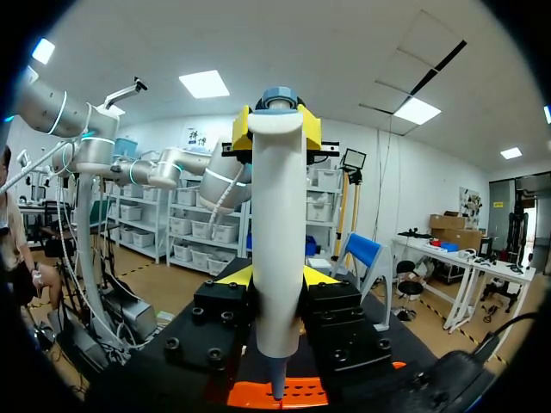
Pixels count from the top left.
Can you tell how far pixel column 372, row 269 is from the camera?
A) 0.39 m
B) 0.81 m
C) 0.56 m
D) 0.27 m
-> A)
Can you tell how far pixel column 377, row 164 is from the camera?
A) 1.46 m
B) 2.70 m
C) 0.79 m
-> B)
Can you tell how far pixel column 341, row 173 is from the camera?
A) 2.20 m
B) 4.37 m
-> A)
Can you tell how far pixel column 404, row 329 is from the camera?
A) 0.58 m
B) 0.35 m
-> B)
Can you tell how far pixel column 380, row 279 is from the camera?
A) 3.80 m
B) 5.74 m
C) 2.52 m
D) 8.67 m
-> C)
